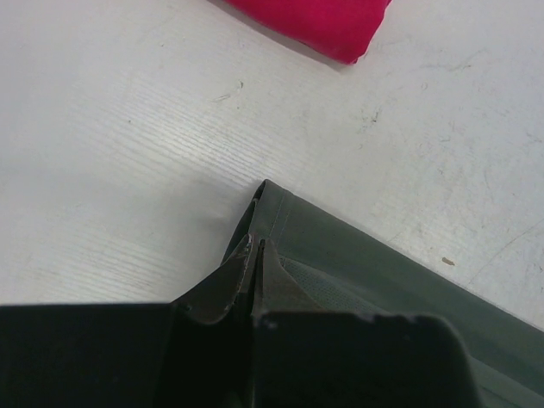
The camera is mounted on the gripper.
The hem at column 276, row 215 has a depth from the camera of 226 mm.
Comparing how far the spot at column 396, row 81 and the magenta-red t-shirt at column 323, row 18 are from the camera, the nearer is the magenta-red t-shirt at column 323, row 18.
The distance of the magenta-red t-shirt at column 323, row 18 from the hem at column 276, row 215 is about 123 mm.
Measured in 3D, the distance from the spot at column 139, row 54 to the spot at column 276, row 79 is 86 mm.
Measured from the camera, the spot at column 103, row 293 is 210 mm away.
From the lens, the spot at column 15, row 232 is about 198 mm away.
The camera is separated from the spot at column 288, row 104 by 227 mm.
